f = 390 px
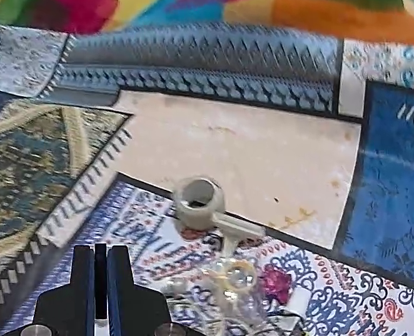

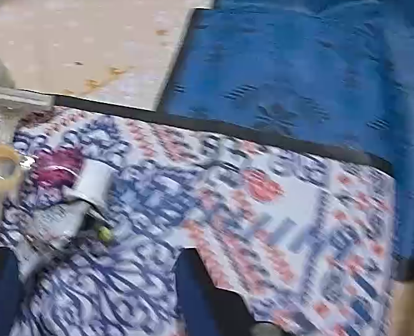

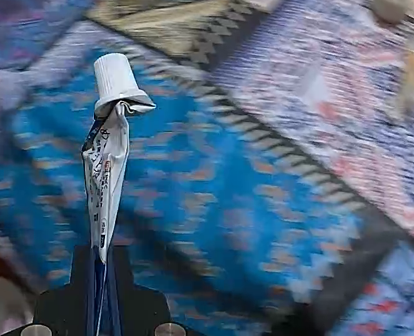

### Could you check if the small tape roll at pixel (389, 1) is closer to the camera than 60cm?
Yes

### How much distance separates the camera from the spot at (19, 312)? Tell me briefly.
Looks like 65.5cm.

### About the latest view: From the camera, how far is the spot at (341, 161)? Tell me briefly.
Maybe 24.4cm.

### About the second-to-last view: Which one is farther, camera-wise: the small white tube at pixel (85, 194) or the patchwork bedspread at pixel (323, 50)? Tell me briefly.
The patchwork bedspread, I'd say.

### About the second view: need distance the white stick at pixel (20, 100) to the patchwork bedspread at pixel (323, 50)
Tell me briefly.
Roughly 16.8cm in a straight line.

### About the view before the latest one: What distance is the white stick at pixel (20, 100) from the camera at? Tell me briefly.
It's roughly 18.1cm from the lens.

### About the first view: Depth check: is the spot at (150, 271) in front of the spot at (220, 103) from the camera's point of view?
Yes

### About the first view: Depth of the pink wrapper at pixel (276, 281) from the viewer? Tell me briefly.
The pink wrapper at pixel (276, 281) sits about 25.2cm away.

